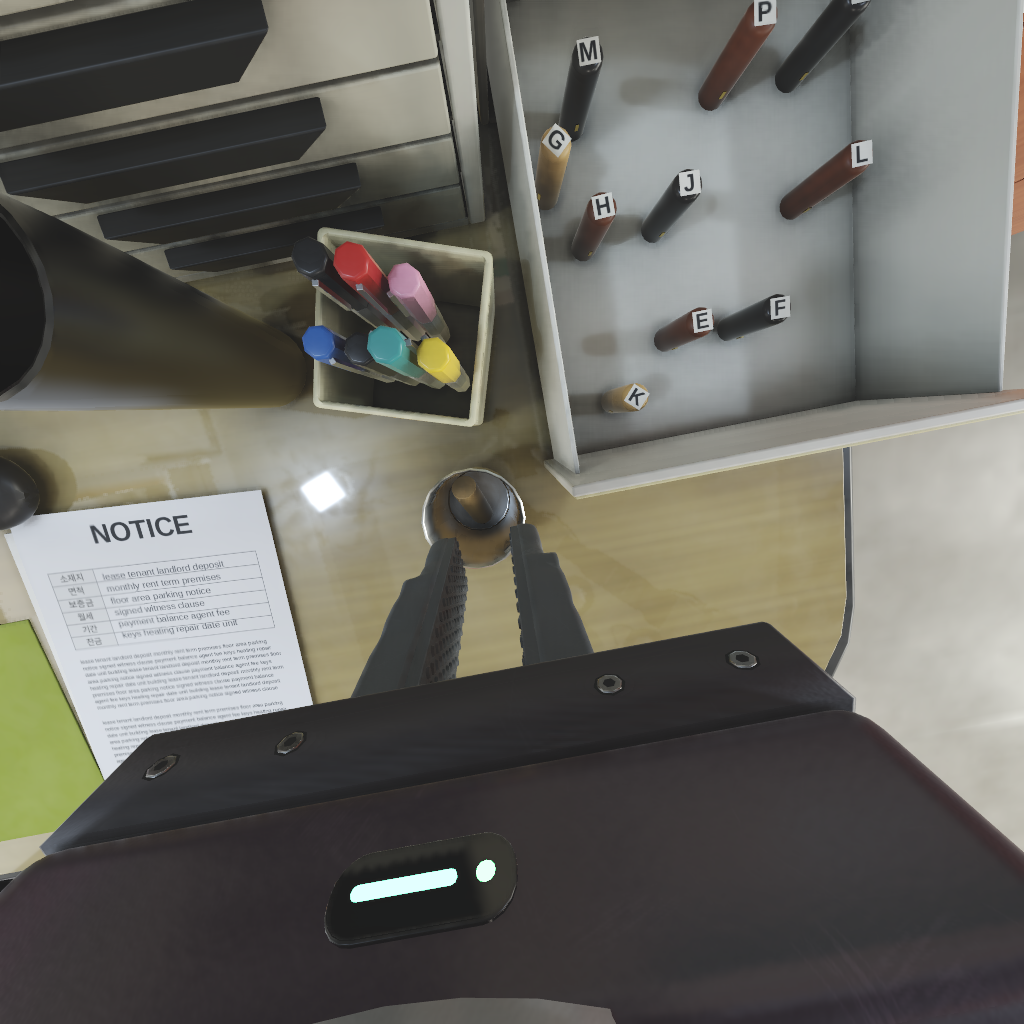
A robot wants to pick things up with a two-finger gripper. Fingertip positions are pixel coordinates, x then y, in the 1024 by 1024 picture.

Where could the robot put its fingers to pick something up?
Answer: [[645, 188], [689, 231]]

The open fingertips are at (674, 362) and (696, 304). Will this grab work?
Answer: Yes

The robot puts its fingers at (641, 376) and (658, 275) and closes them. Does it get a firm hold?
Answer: No

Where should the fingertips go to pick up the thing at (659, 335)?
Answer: [[670, 303], [690, 359]]

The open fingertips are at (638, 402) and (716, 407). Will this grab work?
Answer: No

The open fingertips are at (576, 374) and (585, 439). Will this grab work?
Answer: No

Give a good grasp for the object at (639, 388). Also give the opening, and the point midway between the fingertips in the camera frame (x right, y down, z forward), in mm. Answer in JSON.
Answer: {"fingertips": [[608, 379], [634, 418]], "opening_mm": 33, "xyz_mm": [78, -80, 298]}

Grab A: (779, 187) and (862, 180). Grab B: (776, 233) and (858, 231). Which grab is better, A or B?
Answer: A

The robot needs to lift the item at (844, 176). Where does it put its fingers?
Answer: [[806, 155], [834, 213]]

